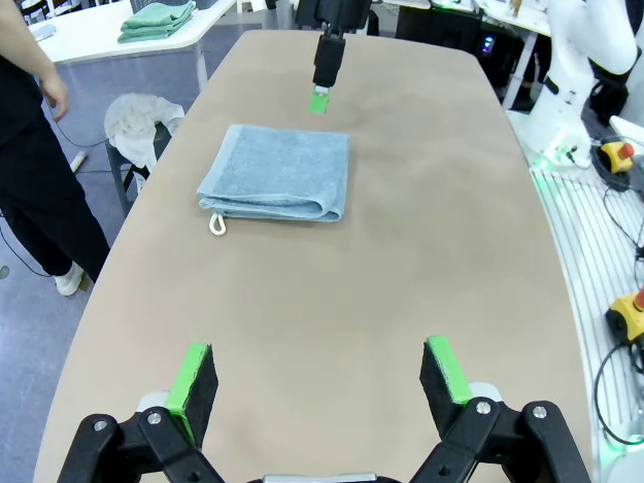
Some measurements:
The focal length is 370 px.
Prompt: Pixel x=171, y=57 — depth? No need to be exact. Say it as you would aloud.
Response: Two hundred sixty-three centimetres.

Prompt: Is it pixel x=374, y=118 or pixel x=5, y=193 that's farther from the camera?
Response: Pixel x=5, y=193.

Prompt: So which is further, pixel x=255, y=203 or pixel x=87, y=231?
Response: Pixel x=87, y=231.

Prompt: How long would a straight line from pixel x=5, y=193 to pixel x=585, y=30 be? No need to be exact. Say it as you would aloud.
Response: One hundred forty-four centimetres.

Prompt: Distance of pixel x=298, y=392 relative to pixel x=255, y=203? No need to be exact. Say it as you would aloud.
Response: Twenty-five centimetres.

Prompt: Distance of pixel x=585, y=30 from the lens? No need to be exact. Say it as you would aloud.
Response: Fifty-four centimetres.

Prompt: Are the camera and pixel x=298, y=392 separated by more than 10 centimetres?
Response: Yes.

Prompt: distance pixel x=87, y=231 and pixel x=171, y=57
No need to be exact. Say it as you would aloud.
Response: Two hundred twenty-three centimetres.

